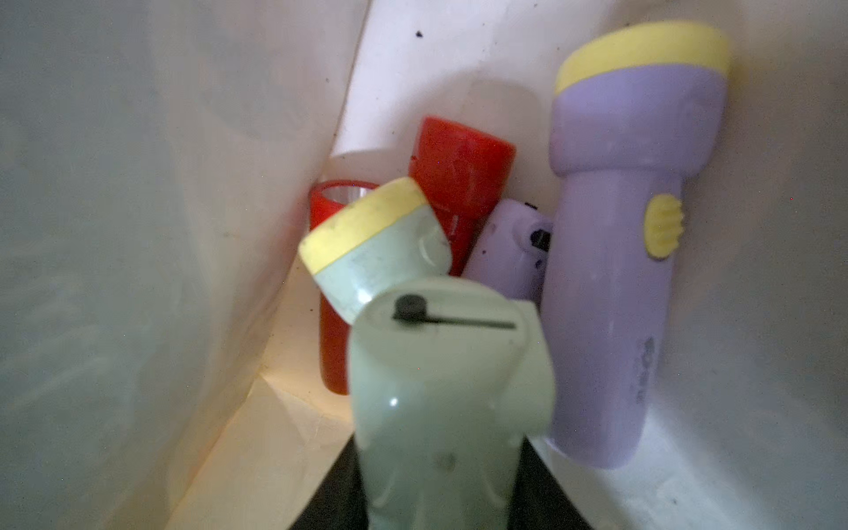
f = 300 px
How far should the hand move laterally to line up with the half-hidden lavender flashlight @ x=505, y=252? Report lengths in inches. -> 1.1 in right.
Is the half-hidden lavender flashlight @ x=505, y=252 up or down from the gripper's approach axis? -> Up.
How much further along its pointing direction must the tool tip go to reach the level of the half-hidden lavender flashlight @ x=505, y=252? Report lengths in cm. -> 5.2 cm.
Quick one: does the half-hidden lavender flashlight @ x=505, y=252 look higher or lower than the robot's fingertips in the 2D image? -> Higher.
